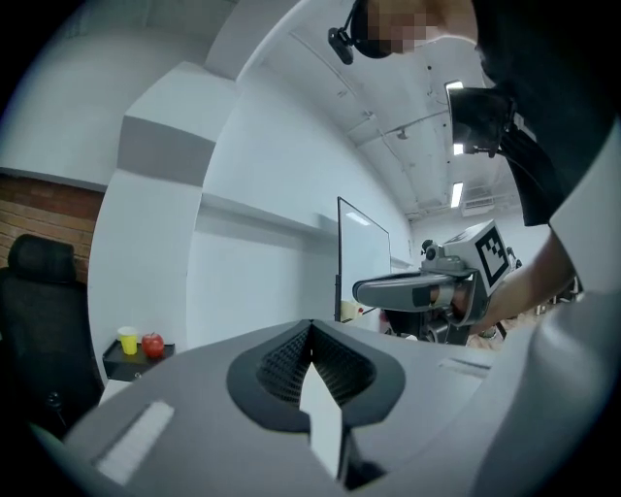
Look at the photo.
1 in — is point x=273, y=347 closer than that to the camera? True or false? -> false
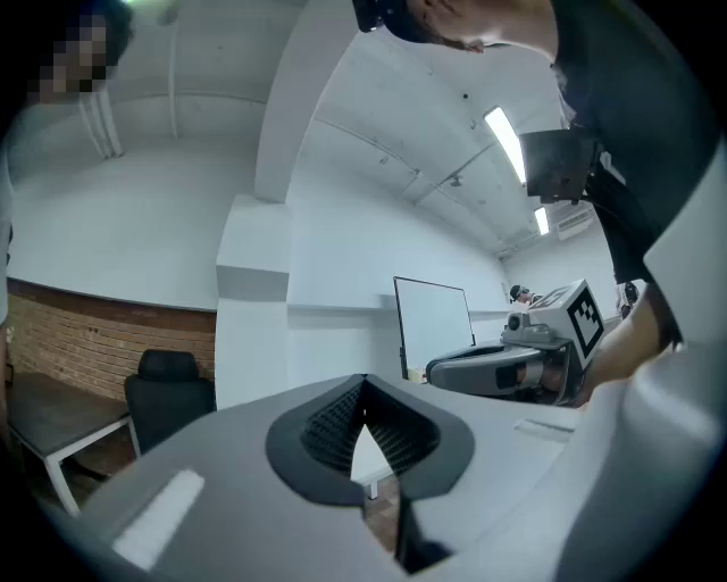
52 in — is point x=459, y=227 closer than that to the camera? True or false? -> false
